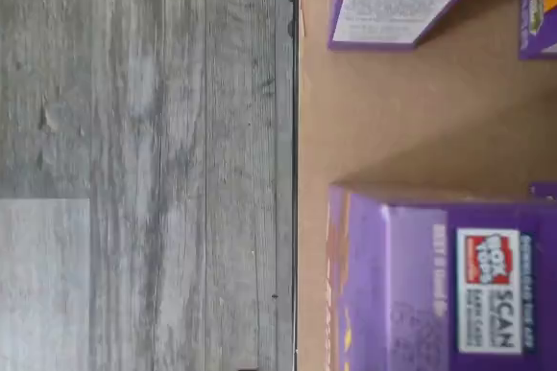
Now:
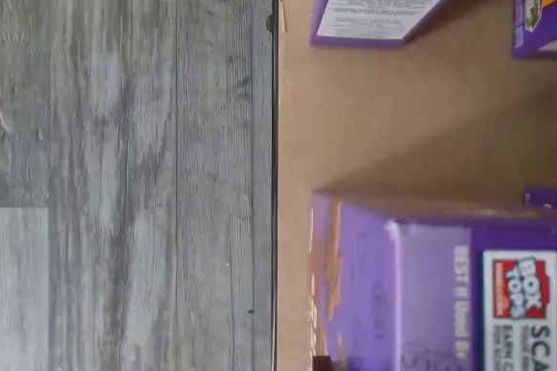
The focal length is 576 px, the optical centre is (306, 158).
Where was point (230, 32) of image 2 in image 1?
[255, 36]
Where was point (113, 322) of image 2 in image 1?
[148, 304]
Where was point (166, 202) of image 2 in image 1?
[196, 194]
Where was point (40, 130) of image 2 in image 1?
[82, 128]
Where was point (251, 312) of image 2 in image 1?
[274, 296]
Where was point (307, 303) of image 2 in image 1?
[324, 285]
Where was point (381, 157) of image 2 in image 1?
[394, 153]
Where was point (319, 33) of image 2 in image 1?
[335, 38]
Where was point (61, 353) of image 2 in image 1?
[101, 332]
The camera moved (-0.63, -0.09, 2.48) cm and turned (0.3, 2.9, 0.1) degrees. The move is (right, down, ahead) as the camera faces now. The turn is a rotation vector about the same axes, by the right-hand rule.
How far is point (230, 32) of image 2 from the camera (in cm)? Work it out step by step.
In image 1: (255, 36)
Lens distortion: small
Corrected for the turn = (255, 36) rotated by (-0.3, -2.9, -0.1) degrees = (225, 39)
Shift in y = 39 - 32 = 7 px, too small to triangulate
Estimated depth: about 36.6 cm
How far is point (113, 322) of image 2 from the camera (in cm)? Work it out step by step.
In image 1: (148, 304)
Lens distortion: small
Corrected for the turn = (148, 304) rotated by (-0.3, -2.9, -0.1) degrees = (116, 310)
Shift in y = 310 - 322 = -12 px
Pixels from centre = 310 - 158 = 152 px
Depth = (focal length * move down - pixels from centre * move ahead) / shift = (576 * (-0.09) - 152 * 2.48) / (-12) = (-51.84 - 376.96) / (-12) = -428.8 / (-12) = 35.7 cm
